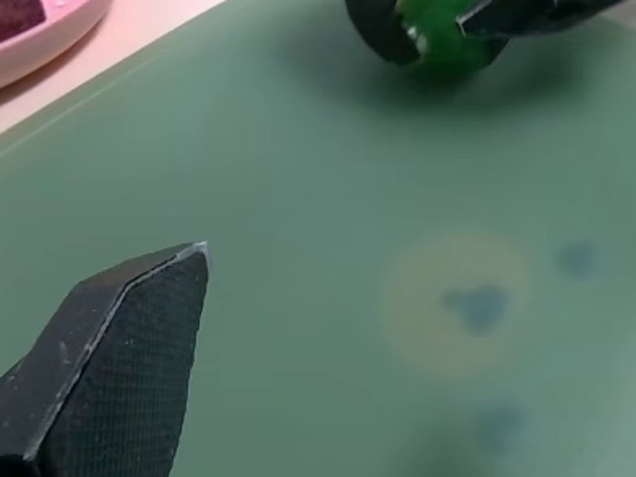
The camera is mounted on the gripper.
how far away is point 505,141 from the camera in this shot
19.7 cm.
Work out how far point 505,141 is from point 133,414.
15.3 cm.
What's the z-distance of point 41,107 from the camera?
22.7 cm.
Point 414,385 or point 133,414: which one is nearer the camera?
Point 133,414.
the depth at point 172,55?
24.5 cm.
